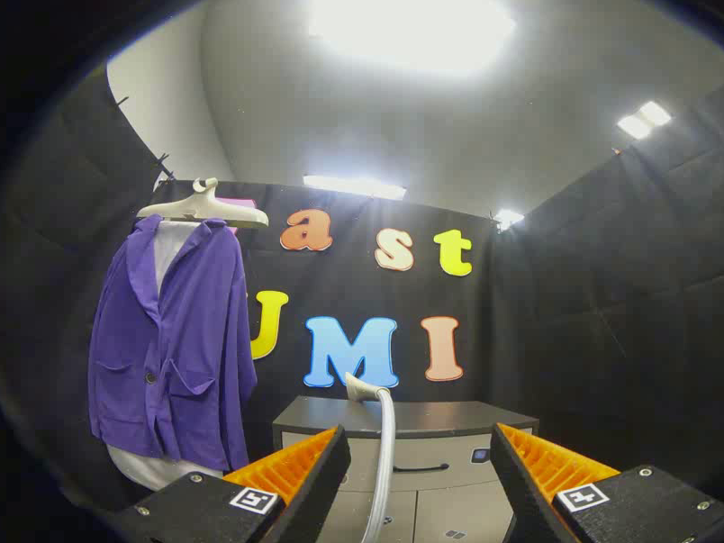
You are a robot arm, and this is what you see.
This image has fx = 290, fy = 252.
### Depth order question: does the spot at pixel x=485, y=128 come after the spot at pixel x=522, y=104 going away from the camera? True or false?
True

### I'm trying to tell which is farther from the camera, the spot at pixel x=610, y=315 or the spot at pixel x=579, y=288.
spot at pixel x=579, y=288

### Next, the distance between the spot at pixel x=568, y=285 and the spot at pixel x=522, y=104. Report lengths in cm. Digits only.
223.5

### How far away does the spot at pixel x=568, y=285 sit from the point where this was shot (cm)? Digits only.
76.8

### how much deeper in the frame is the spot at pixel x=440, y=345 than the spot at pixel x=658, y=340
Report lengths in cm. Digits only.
67.1

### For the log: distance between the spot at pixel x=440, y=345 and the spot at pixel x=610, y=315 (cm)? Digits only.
64.7

